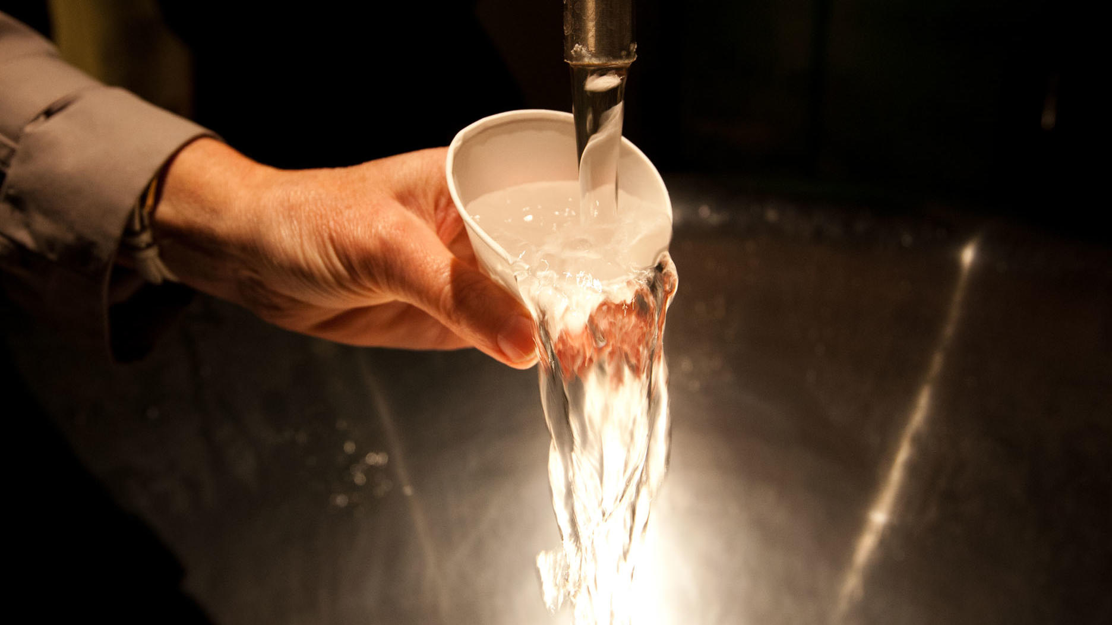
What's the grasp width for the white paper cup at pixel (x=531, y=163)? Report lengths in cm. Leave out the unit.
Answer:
8
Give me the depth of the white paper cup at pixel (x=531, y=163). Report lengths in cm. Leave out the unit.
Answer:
38
